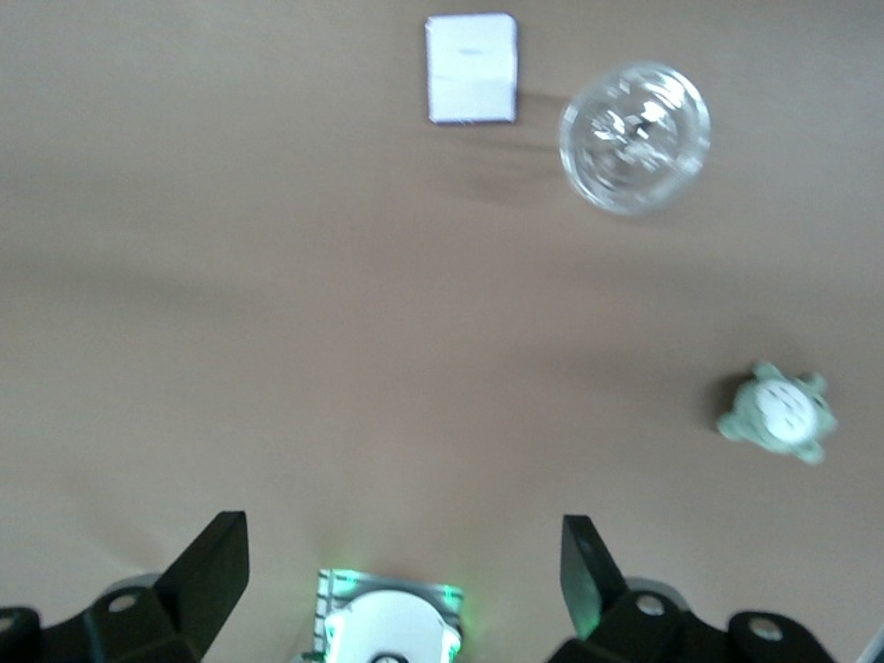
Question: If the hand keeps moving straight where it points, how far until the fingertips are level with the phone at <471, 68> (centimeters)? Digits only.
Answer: 33.5

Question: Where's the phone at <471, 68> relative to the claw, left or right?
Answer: right

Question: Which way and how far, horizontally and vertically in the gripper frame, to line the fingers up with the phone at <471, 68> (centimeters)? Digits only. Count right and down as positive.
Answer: [3.7, -25.6]

